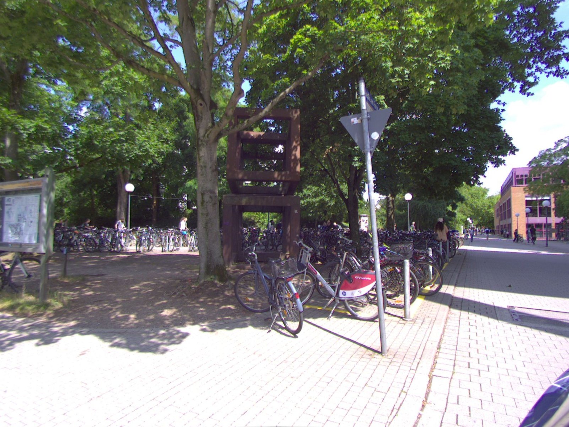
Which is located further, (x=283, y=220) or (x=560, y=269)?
(x=283, y=220)

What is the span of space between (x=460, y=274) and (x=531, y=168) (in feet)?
180

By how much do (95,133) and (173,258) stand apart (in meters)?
5.18

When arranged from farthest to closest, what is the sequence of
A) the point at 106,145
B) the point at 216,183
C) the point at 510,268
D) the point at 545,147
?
the point at 545,147
the point at 106,145
the point at 510,268
the point at 216,183

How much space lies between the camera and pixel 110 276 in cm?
944

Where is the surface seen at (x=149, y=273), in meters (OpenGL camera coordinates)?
(-3.78, -1.61, -9.80)

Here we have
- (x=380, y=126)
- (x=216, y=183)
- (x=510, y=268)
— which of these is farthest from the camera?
(x=510, y=268)

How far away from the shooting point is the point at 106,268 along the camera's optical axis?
1122cm

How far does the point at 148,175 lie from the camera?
124 feet

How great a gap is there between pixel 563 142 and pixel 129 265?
55444 millimetres

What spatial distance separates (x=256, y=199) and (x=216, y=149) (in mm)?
3270

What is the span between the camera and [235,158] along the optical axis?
12.5m

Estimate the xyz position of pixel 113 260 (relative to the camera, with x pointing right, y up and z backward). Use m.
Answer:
(-6.50, -1.72, -13.30)

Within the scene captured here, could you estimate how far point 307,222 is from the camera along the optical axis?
40.4 meters

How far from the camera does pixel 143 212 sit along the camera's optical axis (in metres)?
37.0

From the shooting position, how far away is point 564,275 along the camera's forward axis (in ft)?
32.3

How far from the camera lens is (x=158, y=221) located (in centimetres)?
3755

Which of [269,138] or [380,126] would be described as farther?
[269,138]

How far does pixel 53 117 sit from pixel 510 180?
80809 millimetres

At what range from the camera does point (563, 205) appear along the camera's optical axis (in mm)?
41538

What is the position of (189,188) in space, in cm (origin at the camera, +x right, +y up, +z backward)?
(-809, 210, -2985)

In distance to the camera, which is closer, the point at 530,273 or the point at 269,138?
the point at 530,273

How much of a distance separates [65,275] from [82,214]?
97.0 ft
